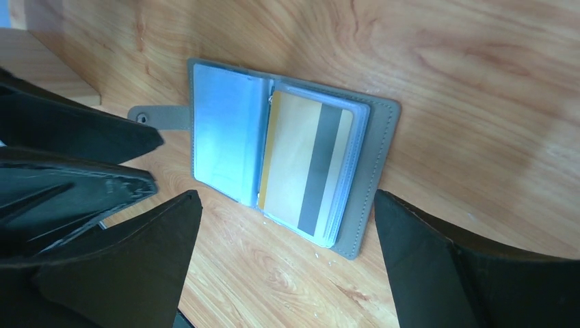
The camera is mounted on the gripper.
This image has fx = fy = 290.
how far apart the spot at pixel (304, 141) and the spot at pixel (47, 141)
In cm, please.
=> They're about 14.6 centimetres apart.
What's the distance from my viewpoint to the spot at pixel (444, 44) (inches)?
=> 5.3 inches, roughly.
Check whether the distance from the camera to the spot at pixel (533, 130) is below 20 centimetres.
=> yes
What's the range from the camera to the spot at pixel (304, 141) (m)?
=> Depth: 0.180 metres.
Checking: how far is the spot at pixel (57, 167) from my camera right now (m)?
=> I'd estimate 0.125 metres.
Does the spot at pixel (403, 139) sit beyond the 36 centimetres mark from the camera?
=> no
